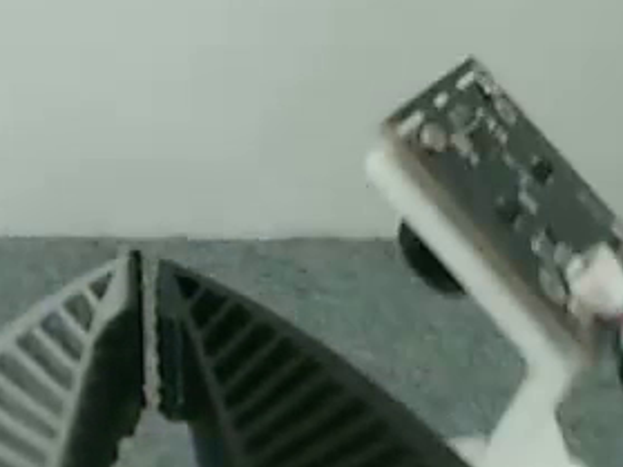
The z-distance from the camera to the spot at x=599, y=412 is 0.602 m.
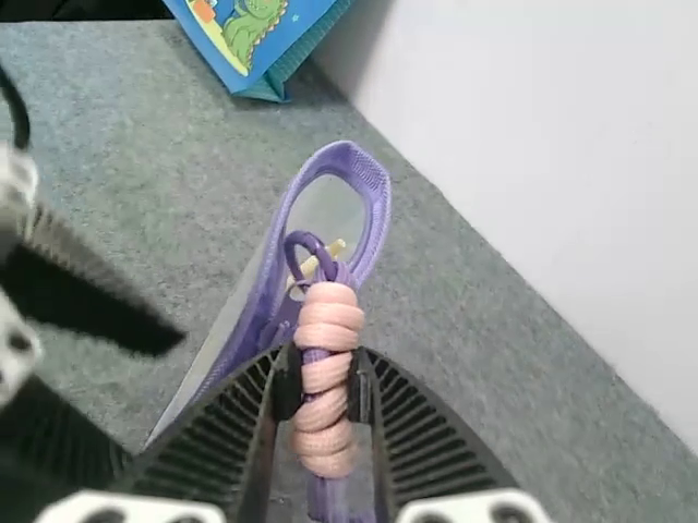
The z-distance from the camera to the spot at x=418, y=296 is 0.470 m.
